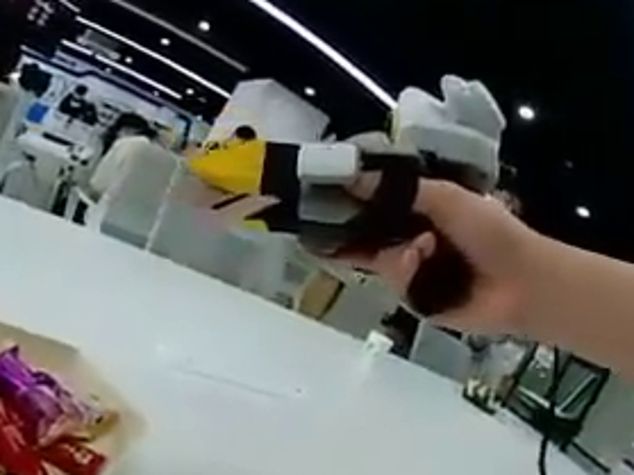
What is the distance between the camera and the spot at pixel (337,314)?
Answer: 4.73 metres
What is the distance between the camera and the spot at pixel (301,98)?
Answer: 5.67 metres
What is the distance between the camera and the spot at pixel (380,76)?
Answer: 4.62 metres
What is the distance between the camera and the spot at pixel (130,196)?
Answer: 1.88 metres
What is the distance between the camera and the spot at pixel (426,462)?
Answer: 0.70 metres
What is the distance between the camera and the spot at pixel (278,19)?
Answer: 3.88 metres
